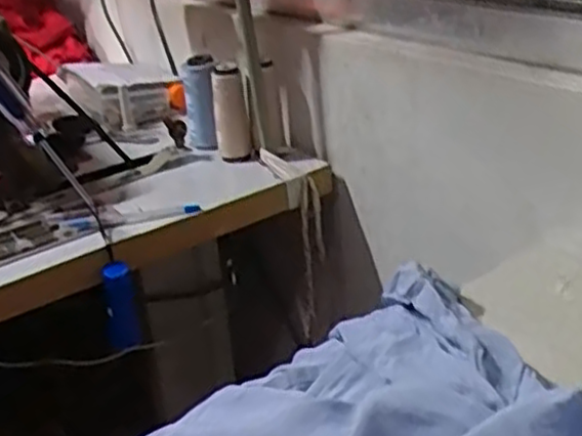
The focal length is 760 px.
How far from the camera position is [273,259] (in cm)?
111.4

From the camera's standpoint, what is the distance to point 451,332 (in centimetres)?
52.1

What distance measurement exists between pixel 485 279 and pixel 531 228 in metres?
0.07

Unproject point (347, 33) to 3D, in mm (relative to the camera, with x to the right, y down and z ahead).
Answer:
(66, -214, 875)

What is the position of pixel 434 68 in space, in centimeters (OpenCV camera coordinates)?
(14.6, -15.2, 76.9)

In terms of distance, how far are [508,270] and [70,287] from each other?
1.403ft

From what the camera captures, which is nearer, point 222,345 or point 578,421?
point 578,421

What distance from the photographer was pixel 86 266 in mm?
762

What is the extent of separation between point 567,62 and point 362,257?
0.43 metres

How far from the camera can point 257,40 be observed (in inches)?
35.37

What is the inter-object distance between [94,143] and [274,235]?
28.2 centimetres

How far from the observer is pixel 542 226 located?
2.246 feet

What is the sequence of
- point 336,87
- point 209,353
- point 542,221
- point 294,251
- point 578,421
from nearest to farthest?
point 578,421 → point 542,221 → point 336,87 → point 209,353 → point 294,251

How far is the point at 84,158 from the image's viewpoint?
1.02 m

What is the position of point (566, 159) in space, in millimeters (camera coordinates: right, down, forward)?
(240, -51, 660)

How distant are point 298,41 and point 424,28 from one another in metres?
0.20

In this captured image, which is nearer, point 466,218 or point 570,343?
point 570,343

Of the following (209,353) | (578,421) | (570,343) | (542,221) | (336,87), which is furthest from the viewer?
(209,353)

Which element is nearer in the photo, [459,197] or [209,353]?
[459,197]

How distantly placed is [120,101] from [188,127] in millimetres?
167

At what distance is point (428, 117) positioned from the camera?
77.9cm

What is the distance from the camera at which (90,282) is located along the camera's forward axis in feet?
2.53

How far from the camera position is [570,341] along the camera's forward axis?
572mm
